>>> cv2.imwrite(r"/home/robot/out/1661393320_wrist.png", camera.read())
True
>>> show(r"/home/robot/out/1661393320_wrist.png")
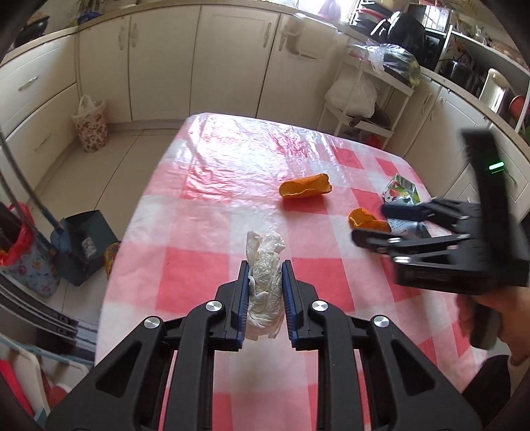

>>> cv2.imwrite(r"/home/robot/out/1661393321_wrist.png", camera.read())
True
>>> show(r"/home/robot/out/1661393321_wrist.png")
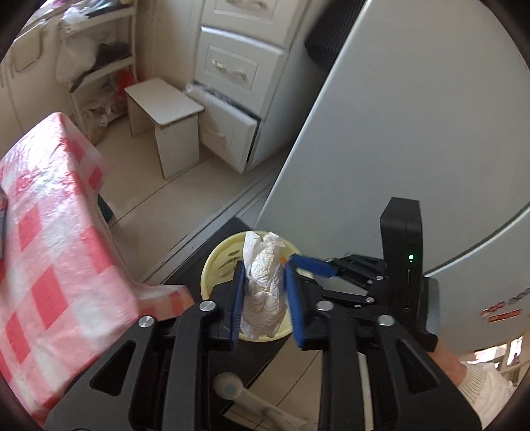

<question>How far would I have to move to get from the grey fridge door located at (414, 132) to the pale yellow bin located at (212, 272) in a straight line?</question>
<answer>416 mm</answer>
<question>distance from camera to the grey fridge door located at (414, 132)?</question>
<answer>215 mm</answer>
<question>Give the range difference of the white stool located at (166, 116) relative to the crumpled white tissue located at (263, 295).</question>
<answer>415 mm</answer>
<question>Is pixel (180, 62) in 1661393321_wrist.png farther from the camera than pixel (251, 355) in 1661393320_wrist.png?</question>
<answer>yes</answer>
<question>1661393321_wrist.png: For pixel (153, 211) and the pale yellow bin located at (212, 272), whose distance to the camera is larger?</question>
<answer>pixel (153, 211)</answer>
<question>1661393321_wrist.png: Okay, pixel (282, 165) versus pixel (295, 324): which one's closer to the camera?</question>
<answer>pixel (295, 324)</answer>
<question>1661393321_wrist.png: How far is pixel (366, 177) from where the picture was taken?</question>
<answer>307 mm</answer>
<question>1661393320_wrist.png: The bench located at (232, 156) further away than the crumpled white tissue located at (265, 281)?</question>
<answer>yes</answer>
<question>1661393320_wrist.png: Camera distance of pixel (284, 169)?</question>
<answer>262 mm</answer>
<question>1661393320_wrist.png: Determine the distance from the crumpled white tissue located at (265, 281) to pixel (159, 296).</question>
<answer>82 mm</answer>
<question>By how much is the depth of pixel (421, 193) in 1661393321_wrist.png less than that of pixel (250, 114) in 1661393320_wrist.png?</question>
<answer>761 mm</answer>
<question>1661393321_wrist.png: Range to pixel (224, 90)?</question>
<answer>541 mm</answer>
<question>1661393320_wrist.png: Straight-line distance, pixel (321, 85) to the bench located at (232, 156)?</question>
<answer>915 mm</answer>
